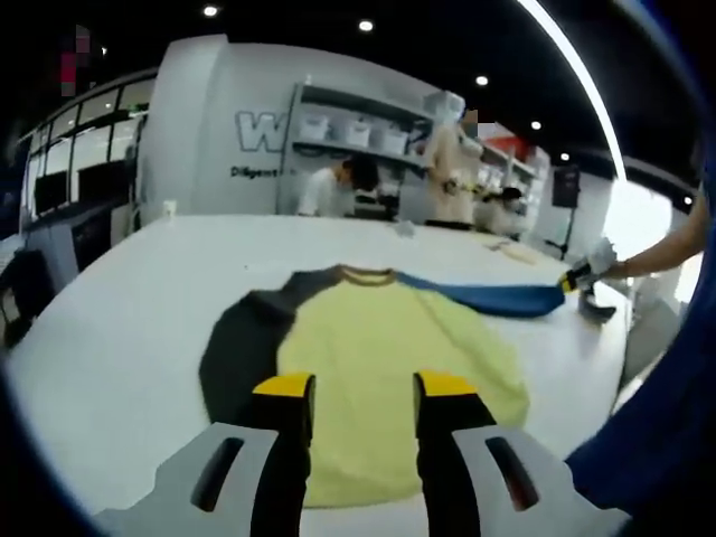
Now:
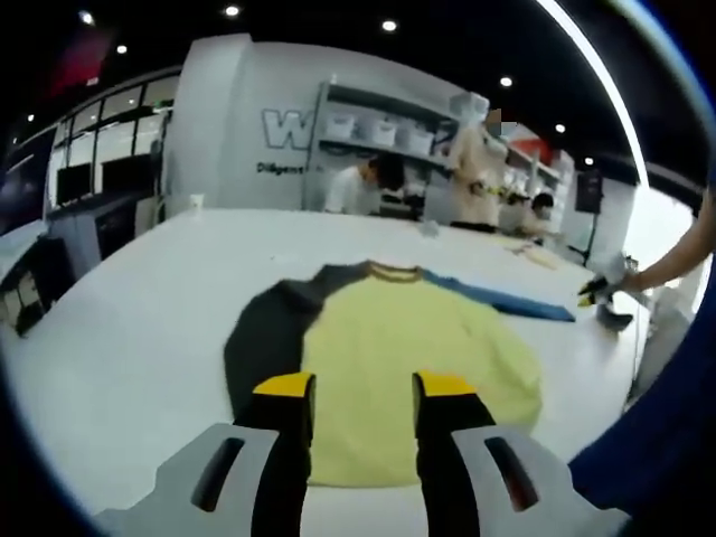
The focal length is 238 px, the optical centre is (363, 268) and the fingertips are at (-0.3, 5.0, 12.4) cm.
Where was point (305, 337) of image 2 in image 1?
[279, 349]
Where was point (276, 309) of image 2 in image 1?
[248, 321]
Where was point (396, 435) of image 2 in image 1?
[383, 447]
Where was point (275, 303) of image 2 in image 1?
[246, 315]
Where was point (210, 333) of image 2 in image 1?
[186, 347]
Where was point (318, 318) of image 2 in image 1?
[291, 328]
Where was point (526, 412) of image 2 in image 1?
[513, 412]
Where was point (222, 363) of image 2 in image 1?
[198, 379]
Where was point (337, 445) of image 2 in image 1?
[321, 462]
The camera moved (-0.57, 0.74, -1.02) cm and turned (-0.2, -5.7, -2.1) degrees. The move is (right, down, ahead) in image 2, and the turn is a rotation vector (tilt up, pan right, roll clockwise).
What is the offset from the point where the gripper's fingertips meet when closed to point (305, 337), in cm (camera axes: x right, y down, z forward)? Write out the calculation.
Same point in image 1: (279, 349)
Lens distortion: small
Without the rotation = (279, 349) rotated by (0.2, 5.7, 2.1) degrees = (302, 343)
Disparity in y = 343 − 337 = 6 px, too small to triangulate
Depth by eye ≈ 28.3 cm
Right of the camera ≈ -7.2 cm
Down from the camera ≈ 8.6 cm
Offset = (right, down, depth) − fingertips = (-7.2, 8.6, 28.3) − (-0.3, 5.0, 12.4) = (-6.9, 3.6, 15.9) cm
Would the fingertips close on that exact spot? no
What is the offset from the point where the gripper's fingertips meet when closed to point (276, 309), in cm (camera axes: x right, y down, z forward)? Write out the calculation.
Same point in image 1: (248, 321)
Lens distortion: small
Without the rotation = (248, 321) rotated by (0.2, 5.7, 2.1) degrees = (274, 314)
Disparity in y = 314 − 309 = 5 px, too small to triangulate
Depth by eye ≈ 32.2 cm
Right of the camera ≈ -12.4 cm
Down from the camera ≈ 5.8 cm
Offset = (right, down, depth) − fingertips = (-12.4, 5.8, 32.2) − (-0.3, 5.0, 12.4) = (-12.1, 0.8, 19.8) cm
Would the fingertips close on that exact spot? no
